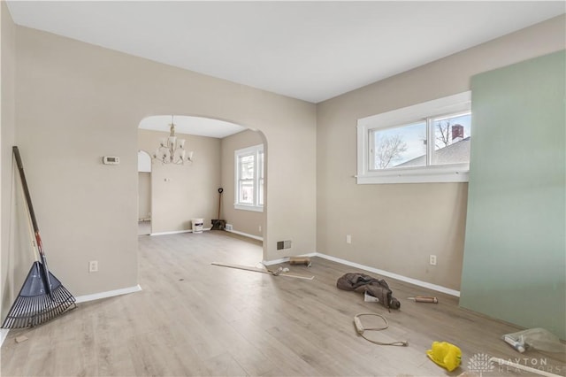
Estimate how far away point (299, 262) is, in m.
4.270
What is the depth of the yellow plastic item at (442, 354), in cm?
189.4
